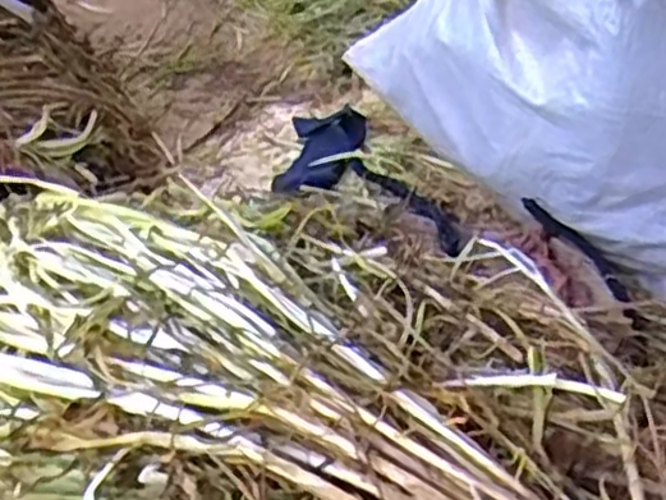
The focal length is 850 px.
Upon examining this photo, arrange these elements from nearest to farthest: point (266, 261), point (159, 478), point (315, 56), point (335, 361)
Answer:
point (159, 478)
point (335, 361)
point (266, 261)
point (315, 56)

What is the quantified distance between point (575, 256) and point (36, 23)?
24.59 inches

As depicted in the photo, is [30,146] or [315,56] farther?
[315,56]

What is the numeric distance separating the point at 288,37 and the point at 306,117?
238mm

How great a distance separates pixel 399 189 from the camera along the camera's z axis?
3.033 feet

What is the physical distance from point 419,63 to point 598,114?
0.259m

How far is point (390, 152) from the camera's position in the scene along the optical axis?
1008 millimetres

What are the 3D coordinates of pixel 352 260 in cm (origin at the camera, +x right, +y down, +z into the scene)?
(1.4, 0.7, 60.8)

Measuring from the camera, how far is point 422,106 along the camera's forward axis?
36.56 inches

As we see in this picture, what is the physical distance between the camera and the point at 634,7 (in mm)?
662

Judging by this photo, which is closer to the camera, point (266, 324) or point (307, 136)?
point (266, 324)

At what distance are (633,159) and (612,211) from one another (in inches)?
2.74

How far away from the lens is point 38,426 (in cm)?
48.0

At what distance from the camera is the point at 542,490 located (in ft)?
1.438

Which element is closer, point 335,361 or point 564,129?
point 335,361

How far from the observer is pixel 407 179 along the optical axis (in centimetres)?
95.2

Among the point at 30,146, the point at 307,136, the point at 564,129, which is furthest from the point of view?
the point at 307,136

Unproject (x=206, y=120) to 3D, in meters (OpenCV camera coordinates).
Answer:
(-0.167, -0.171, 1.136)

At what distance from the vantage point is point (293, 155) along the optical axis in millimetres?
1043

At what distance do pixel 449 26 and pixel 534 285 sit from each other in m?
0.310

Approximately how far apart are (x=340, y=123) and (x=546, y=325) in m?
0.499

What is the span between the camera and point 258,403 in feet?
1.498

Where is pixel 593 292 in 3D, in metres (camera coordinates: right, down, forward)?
(0.253, 0.041, 0.818)
